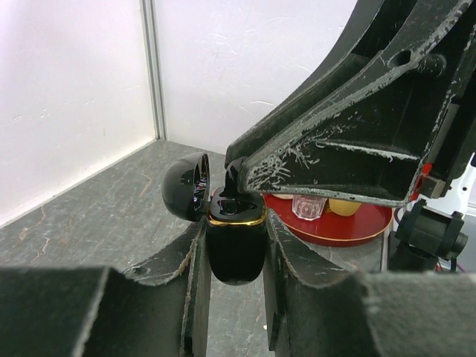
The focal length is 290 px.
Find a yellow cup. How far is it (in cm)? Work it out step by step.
Location: (346, 208)
Opposite edges: (329, 206), (357, 210)
Size in the image = √((357 - 329)² + (210 - 206)²) = 28 px
Actual size ≈ 6.1 cm
Distance = focal length · actual size / size in the image = 290 · 6.1 / 28 = 63.2 cm
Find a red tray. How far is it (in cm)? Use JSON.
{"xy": [335, 230], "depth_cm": 61.2}
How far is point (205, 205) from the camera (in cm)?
12.5
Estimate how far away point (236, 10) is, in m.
0.730
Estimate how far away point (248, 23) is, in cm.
73.2
